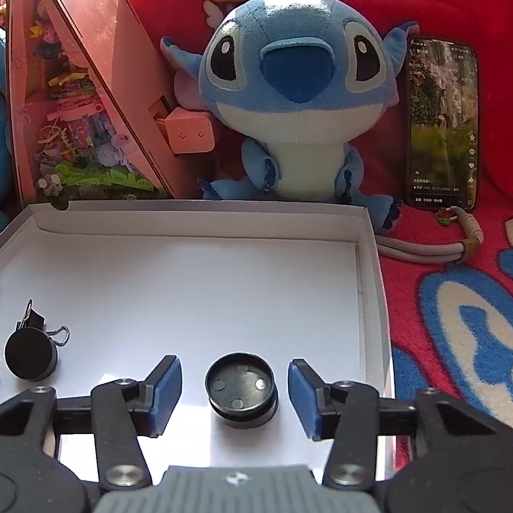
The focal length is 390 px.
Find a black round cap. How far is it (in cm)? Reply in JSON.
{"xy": [241, 390], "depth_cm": 18.2}
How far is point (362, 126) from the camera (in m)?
0.261
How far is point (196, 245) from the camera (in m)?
0.300
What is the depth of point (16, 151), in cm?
29.8
